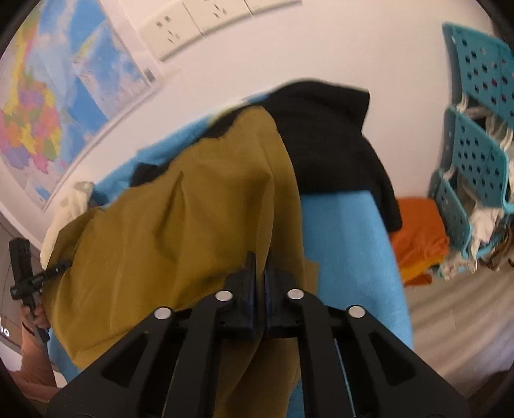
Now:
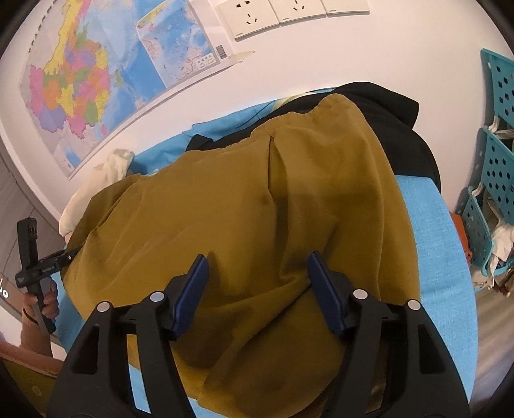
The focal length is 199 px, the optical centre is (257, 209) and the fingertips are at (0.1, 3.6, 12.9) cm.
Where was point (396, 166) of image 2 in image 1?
[321, 185]
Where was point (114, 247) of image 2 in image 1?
[78, 287]
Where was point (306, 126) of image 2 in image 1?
[214, 154]
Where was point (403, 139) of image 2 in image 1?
[330, 152]
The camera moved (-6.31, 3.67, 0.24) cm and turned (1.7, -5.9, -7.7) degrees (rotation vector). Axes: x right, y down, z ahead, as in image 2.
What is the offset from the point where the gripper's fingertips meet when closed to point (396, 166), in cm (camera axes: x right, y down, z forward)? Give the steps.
In image 1: (321, 185)
Lens distortion: too large to triangulate
Depth ≈ 16.2 cm
Right of the camera ≈ 14.1 cm
Down from the camera ≈ -4.3 cm
Offset = (right, down, depth) − fingertips = (14.1, -4.3, 16.2) − (0.1, 3.6, 12.9) = (14.0, -7.9, 3.3) cm
Between the fingers? no
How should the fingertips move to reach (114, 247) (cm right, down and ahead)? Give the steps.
In image 1: (78, 287)
Lens distortion: too large to triangulate
Depth ≈ 17.7 cm
Right of the camera ≈ -16.1 cm
Down from the camera ≈ 4.3 cm
Offset = (right, down, depth) − fingertips = (-16.1, 4.3, 17.7) − (0.1, 3.6, 12.9) = (-16.2, 0.7, 4.8) cm
Between the fingers? no
